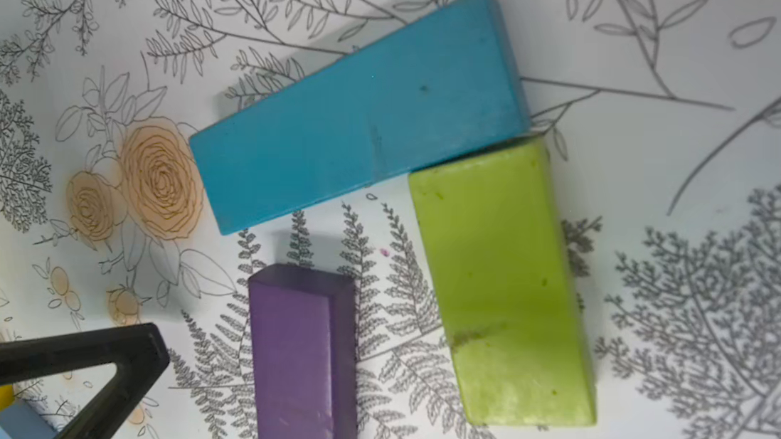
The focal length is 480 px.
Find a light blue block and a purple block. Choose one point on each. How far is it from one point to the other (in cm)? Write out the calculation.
Light blue block: pixel (421, 99), depth ~ 10.7 cm
Purple block: pixel (302, 303), depth ~ 13.4 cm
Offset in the image plane ~ 5.6 cm
Depth offset = 13.4 - 10.7 = 2.7 cm
Straight-line distance = sqrt(offset in the image plane**2 + depth offset**2) = sqrt(5.6**2 + 2.7**2) = 6.2 cm
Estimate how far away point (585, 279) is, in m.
0.11
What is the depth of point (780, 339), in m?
0.10
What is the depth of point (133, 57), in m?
0.16
